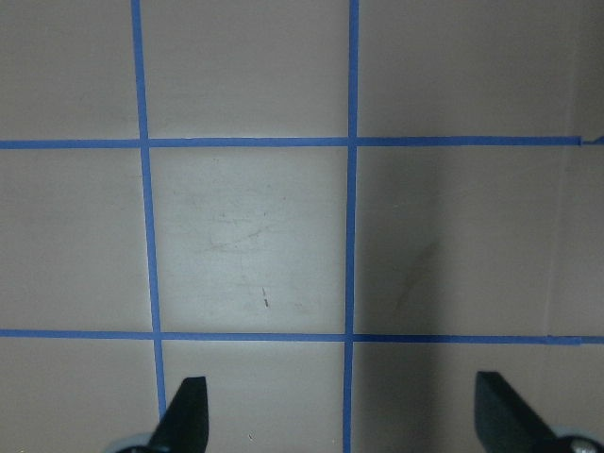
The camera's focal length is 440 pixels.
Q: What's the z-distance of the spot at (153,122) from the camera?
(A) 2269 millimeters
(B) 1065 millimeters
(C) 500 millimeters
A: (C)
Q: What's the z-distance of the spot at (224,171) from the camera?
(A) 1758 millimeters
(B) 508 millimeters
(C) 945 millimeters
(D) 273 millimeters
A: (B)
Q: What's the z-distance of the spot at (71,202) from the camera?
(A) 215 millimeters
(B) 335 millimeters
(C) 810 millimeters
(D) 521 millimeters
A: (D)
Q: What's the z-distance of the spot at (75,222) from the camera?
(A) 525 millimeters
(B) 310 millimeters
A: (A)
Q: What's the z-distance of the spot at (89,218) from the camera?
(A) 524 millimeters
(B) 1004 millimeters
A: (A)
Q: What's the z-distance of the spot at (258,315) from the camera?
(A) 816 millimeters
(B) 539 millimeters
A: (B)
